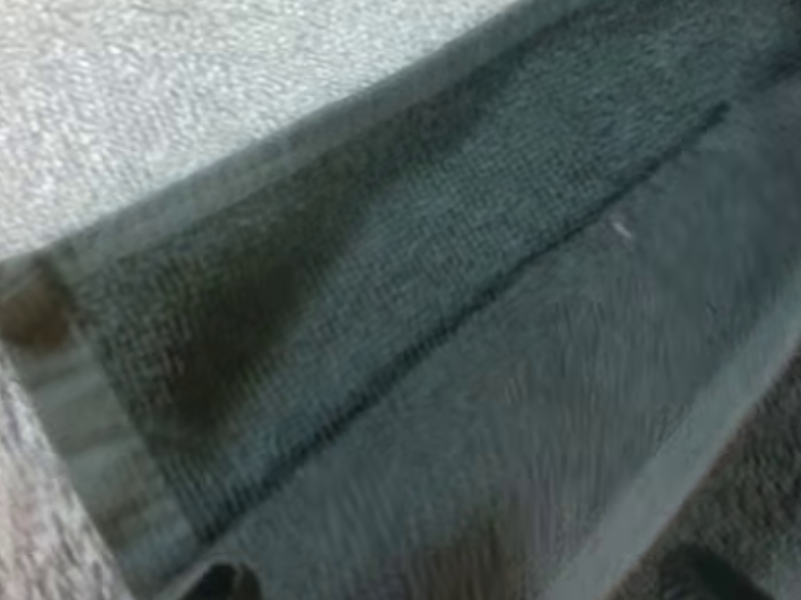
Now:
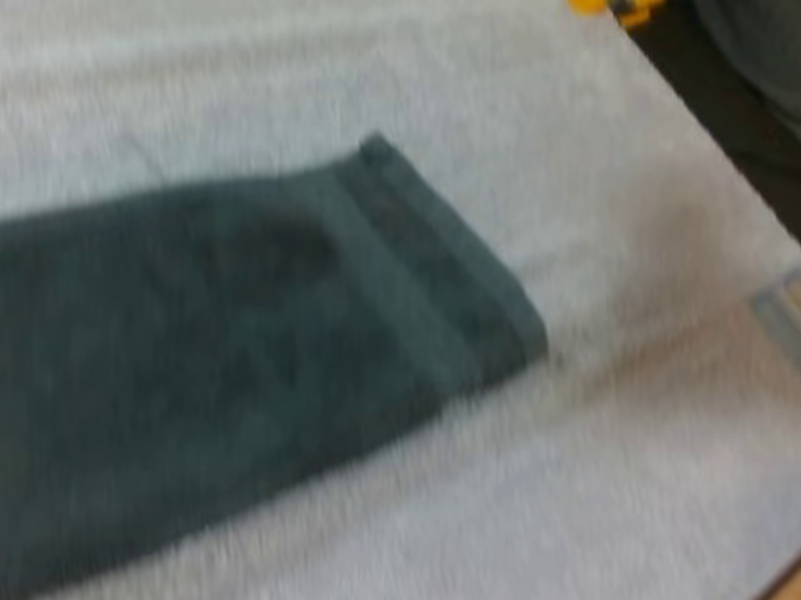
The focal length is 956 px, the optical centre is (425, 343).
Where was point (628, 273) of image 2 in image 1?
out of view
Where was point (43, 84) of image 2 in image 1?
out of view
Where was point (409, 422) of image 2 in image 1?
out of view
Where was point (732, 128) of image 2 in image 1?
out of view
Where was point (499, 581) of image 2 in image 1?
out of view
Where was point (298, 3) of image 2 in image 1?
out of view
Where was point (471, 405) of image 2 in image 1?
out of view
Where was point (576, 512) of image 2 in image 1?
out of view
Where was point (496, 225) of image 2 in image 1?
out of view
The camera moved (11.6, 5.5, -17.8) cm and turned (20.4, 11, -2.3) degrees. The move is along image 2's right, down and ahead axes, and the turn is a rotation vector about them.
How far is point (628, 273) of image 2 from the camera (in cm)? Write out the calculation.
Same point in image 1: out of view, so can't triangulate
Depth by eye ≈ 51.2 cm
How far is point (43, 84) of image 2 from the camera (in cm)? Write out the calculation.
Same point in image 1: out of view, so can't triangulate
Depth by eye ≈ 39.2 cm
